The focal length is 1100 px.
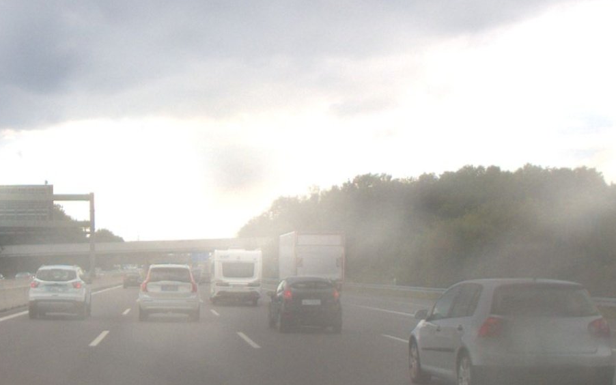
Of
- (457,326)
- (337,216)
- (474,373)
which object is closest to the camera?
(474,373)

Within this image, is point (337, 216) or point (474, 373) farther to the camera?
point (337, 216)

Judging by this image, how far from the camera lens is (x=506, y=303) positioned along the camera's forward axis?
39.7 feet

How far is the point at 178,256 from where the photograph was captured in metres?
32.9

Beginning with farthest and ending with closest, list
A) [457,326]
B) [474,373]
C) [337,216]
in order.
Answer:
[337,216]
[457,326]
[474,373]

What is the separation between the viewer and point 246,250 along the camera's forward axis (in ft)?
168

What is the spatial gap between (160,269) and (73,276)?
2729mm

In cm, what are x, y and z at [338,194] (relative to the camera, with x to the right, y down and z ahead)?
(146, 11, 5475)

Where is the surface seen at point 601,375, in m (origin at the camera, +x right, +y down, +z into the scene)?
(3.09, 1.85, 11.98)

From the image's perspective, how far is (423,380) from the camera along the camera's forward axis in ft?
53.0

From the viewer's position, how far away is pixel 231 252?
51.0 meters

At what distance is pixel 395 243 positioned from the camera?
54.7m

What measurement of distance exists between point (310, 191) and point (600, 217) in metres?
25.6

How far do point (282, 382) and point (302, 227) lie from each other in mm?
39133

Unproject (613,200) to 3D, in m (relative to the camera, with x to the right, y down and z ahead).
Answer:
(19.01, 0.56, 71.79)

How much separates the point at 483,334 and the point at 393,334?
1618 cm

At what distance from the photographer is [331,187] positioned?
180 feet

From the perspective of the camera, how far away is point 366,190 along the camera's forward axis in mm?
54888

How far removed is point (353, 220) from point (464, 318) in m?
40.4

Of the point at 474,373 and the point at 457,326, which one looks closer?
the point at 474,373

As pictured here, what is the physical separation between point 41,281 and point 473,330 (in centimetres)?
2266

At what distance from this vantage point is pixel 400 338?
27.1 m
